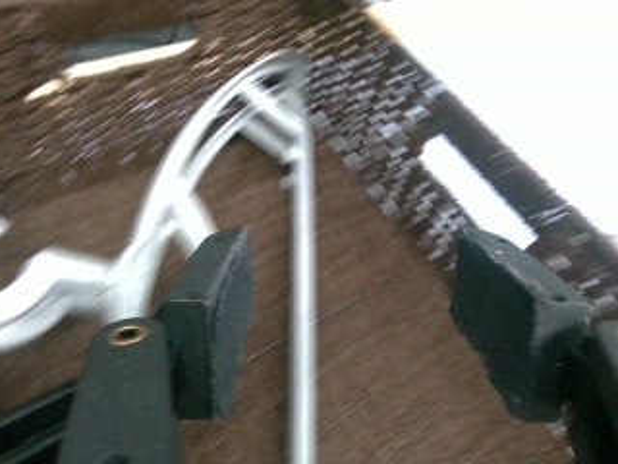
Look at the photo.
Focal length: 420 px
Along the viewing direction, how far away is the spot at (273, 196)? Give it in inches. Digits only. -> 12.0
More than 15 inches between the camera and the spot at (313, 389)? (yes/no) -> No
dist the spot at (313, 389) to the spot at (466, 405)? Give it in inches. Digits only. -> 3.6
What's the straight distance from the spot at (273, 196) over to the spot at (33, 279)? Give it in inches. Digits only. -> 6.6
